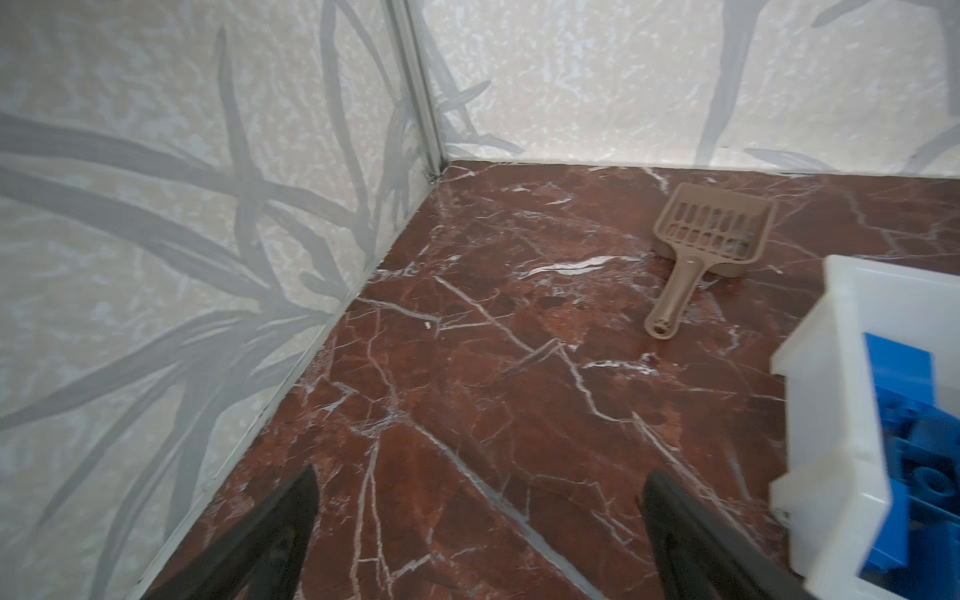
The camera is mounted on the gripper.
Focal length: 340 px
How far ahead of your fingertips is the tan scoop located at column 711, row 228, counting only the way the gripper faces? approx. 279 mm
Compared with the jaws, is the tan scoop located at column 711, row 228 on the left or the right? right
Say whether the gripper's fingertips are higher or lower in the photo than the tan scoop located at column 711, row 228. lower
